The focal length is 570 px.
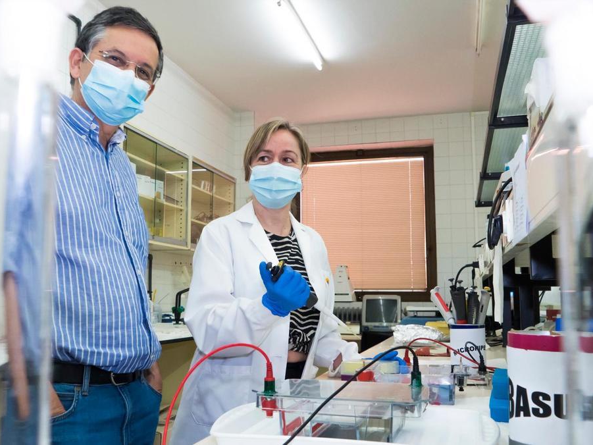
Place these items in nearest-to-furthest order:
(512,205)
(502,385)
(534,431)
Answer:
(534,431)
(502,385)
(512,205)

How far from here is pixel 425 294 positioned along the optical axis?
533 centimetres

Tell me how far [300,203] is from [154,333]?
15.1ft

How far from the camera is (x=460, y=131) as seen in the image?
17.3ft

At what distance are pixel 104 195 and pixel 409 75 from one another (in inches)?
146

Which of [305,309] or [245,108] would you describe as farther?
[245,108]

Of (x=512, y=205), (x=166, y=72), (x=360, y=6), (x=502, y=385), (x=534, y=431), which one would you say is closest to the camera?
(x=534, y=431)

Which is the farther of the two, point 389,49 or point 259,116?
point 259,116

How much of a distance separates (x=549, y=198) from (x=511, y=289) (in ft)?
7.17

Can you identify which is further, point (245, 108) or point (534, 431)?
point (245, 108)

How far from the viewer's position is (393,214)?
18.2 ft

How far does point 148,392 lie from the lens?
1190 mm

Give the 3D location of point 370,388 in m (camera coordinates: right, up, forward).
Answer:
(0.11, -0.25, 0.88)

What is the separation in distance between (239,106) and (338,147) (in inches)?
43.8

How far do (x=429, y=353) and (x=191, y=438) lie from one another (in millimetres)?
1045

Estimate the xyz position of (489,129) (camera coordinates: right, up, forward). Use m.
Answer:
(0.70, 0.34, 2.08)

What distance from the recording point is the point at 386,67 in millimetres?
4286

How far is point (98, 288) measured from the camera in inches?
41.1

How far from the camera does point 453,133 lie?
5.29 meters

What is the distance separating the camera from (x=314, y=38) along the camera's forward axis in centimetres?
381

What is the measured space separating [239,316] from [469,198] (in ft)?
14.0

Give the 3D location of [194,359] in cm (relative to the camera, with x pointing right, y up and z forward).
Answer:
(-30, -40, 162)

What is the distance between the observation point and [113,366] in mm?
1053
